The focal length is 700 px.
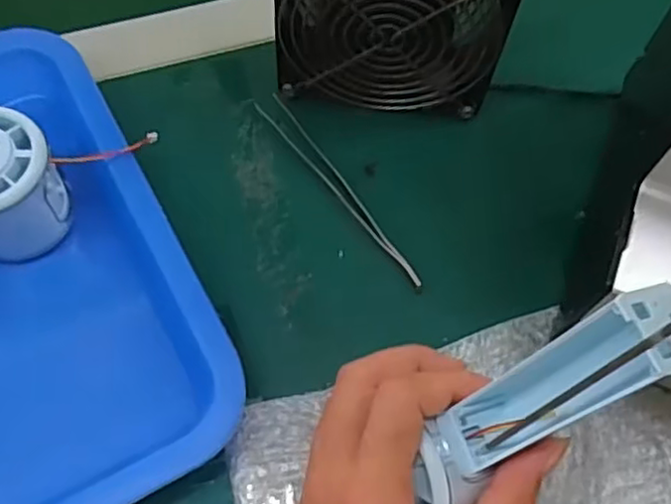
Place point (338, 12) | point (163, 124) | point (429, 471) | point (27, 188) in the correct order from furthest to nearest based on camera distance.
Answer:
point (163, 124), point (338, 12), point (27, 188), point (429, 471)

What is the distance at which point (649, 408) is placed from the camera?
1.112ft

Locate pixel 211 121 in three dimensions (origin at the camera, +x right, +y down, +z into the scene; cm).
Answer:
(-7.1, -7.5, 40.4)

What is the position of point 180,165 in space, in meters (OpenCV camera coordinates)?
(-0.087, -0.048, 0.390)

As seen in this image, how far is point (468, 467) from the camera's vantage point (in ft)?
0.867

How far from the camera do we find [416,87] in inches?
15.37

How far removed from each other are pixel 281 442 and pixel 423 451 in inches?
3.55

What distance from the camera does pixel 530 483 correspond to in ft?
0.845

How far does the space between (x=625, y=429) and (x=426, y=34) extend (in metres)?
0.218

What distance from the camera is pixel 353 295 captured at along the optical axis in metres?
0.362

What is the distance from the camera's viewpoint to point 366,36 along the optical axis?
0.362m

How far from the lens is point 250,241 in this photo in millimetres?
373

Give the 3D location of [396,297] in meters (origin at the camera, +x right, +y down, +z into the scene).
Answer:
(0.032, 0.023, 0.362)

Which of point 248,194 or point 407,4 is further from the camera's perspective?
point 248,194

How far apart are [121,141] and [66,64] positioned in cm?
6.0

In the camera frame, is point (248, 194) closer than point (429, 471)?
No

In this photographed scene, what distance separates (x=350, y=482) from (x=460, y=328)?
0.413 feet

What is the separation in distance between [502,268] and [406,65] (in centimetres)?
12.0

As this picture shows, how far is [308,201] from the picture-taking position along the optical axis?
385 millimetres

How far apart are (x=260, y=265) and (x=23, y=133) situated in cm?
13.0

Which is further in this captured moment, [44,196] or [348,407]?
[44,196]

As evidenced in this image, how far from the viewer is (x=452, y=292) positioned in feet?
1.193

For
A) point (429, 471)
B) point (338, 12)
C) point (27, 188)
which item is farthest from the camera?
point (338, 12)
